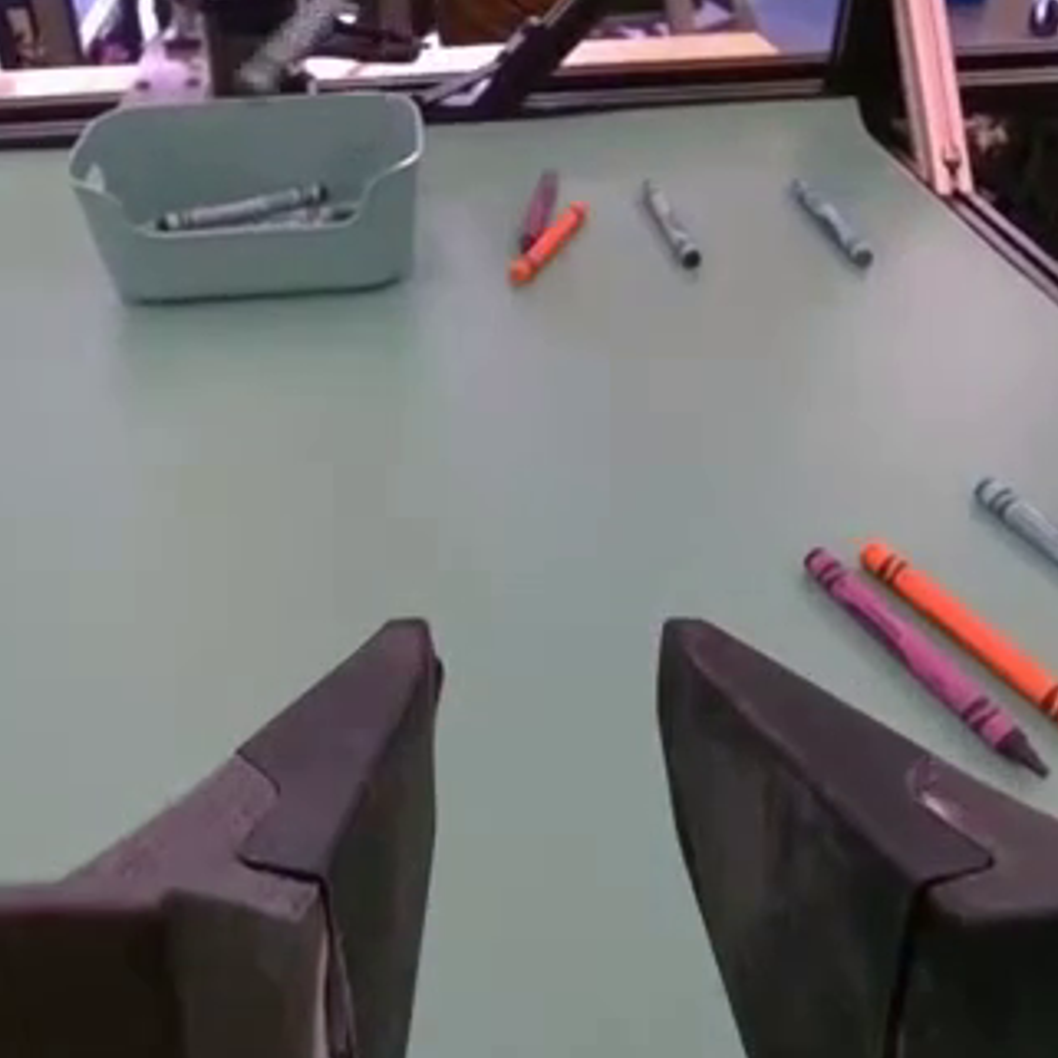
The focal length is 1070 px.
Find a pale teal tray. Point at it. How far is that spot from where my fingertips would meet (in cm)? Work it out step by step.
Where the fingertips would meet: at (548, 675), depth ≈ 11.0 cm
Pale teal tray: at (245, 199), depth ≈ 52.8 cm
Ahead = object depth - fingertip depth = 52.8 - 11.0 = 41.8 cm
Right of the fingertips ≈ -11.1 cm
Down from the fingertips ≈ -16.2 cm
Distance = √(ahead² + right² + down²) = √(41.8² + (-11.1)² + (-16.2)²) = 46.2 cm
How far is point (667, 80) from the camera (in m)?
0.670
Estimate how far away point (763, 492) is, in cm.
36.9
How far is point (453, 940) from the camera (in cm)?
24.6
